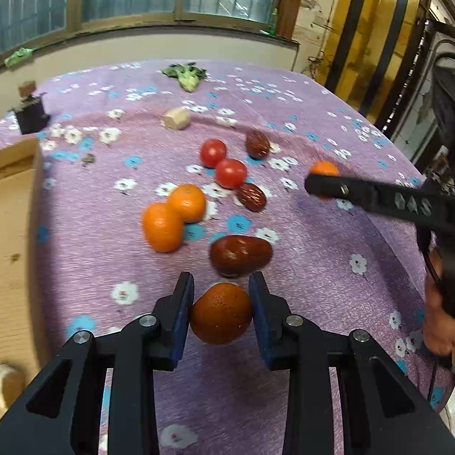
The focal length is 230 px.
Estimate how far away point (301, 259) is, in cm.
18.2
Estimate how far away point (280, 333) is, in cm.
7.3
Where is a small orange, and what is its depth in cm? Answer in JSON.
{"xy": [161, 222], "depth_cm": 15.0}
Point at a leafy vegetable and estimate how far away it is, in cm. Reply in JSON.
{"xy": [187, 74], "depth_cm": 40.4}
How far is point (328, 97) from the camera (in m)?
0.526
